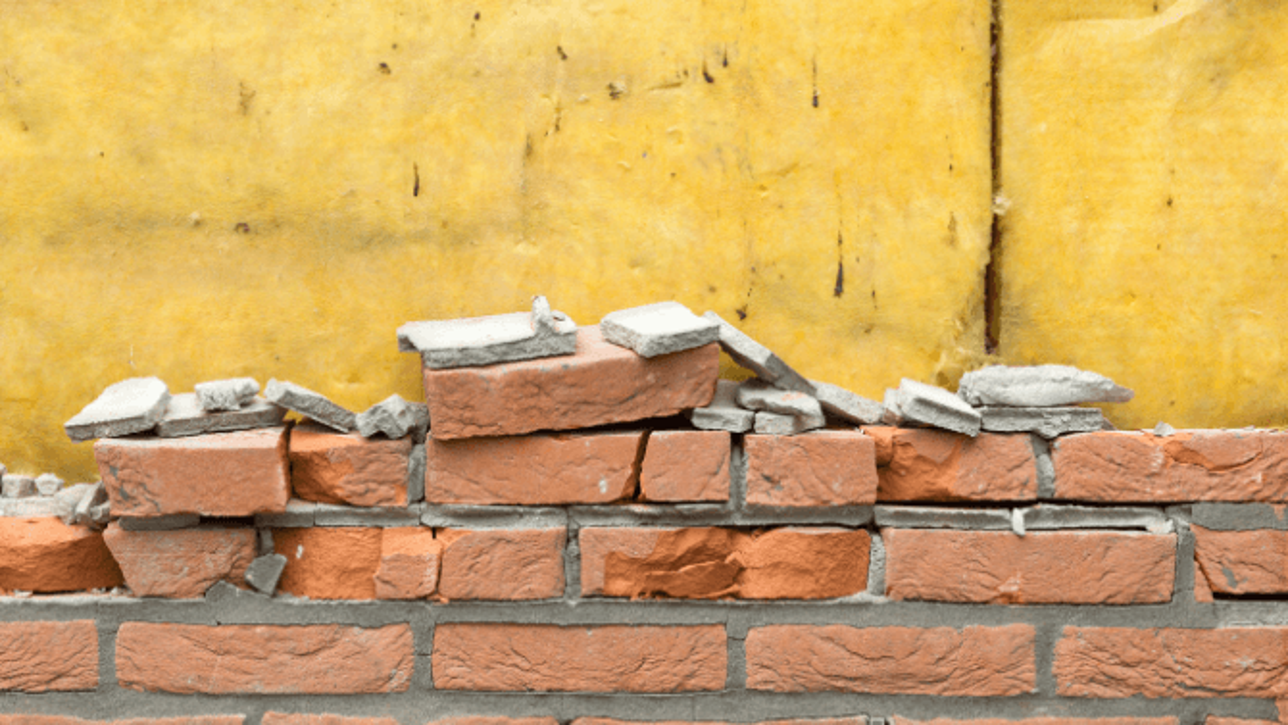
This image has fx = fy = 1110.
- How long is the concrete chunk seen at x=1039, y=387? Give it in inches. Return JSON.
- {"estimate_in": 4.8}
